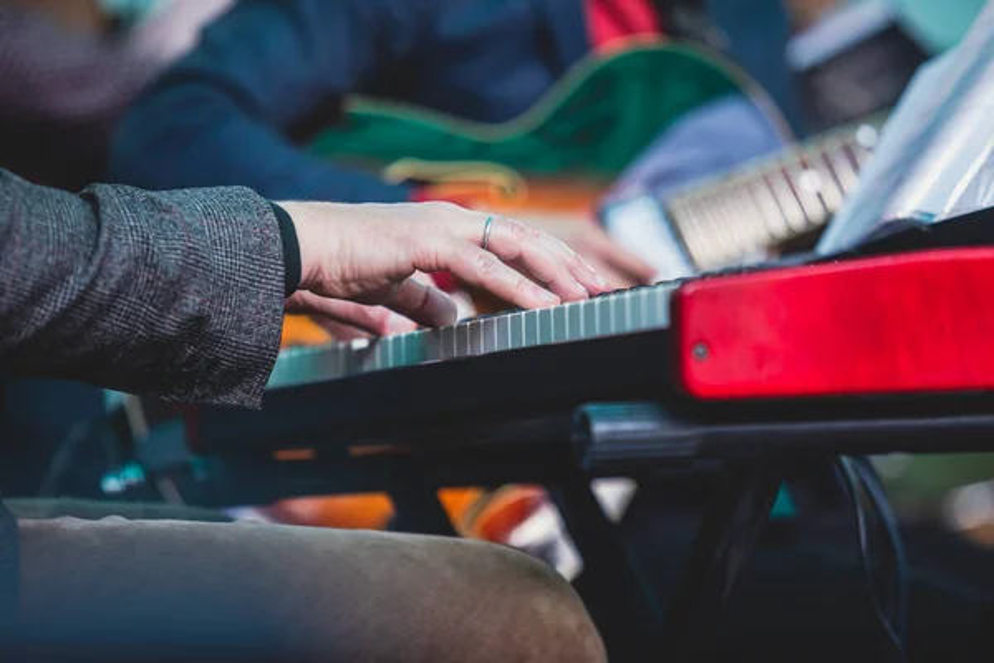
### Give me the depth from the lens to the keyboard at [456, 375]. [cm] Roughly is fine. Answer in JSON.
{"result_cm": 112}

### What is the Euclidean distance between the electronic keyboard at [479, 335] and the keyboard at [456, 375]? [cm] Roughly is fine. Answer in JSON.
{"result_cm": 12}

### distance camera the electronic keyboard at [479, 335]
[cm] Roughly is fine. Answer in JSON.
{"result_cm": 101}

